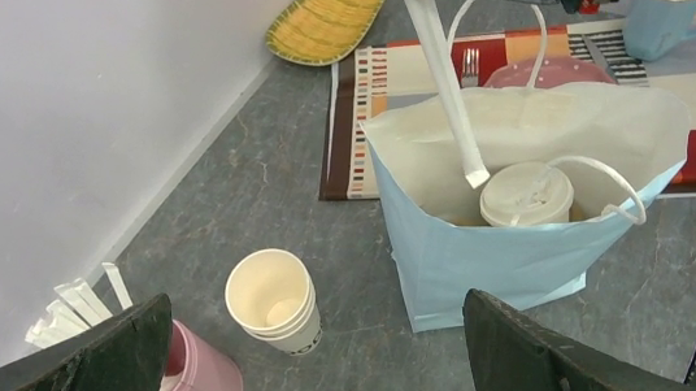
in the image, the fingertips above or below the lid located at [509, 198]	Below.
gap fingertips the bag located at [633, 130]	403 millimetres.
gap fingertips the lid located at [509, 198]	423 millimetres.
